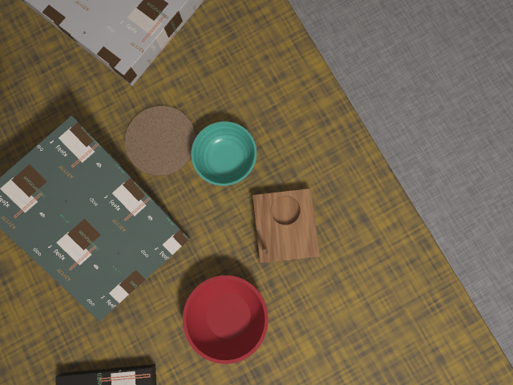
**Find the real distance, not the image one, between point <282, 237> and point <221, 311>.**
129 millimeters.

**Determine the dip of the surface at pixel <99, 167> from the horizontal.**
20°.

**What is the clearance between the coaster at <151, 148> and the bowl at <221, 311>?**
158 millimeters.

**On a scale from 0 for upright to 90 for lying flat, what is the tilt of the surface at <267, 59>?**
90°.

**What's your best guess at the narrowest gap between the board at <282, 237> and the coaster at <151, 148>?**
104 millimeters.

